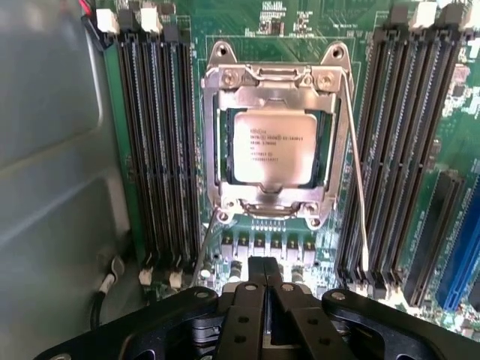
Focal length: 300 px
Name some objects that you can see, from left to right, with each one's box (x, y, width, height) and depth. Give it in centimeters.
- black cable: [90, 291, 16, 39]; 17.1 cm
- green motherboard: [104, 0, 376, 340]; 16.4 cm
- black expansion slot: [116, 34, 84, 235]; 15.2 cm
- black RAM slot: [118, 38, 38, 216]; 14.9 cm
- black RAM slot: [178, 44, 22, 214]; 19.2 cm
- silver CPU processor: [202, 41, 152, 189]; 14.9 cm
- metal CPU socket: [233, 110, 84, 75]; 15.5 cm
- black RAM slot: [404, 172, 60, 135]; 15.5 cm
- blue expansion slot: [436, 184, 44, 126]; 16.7 cm

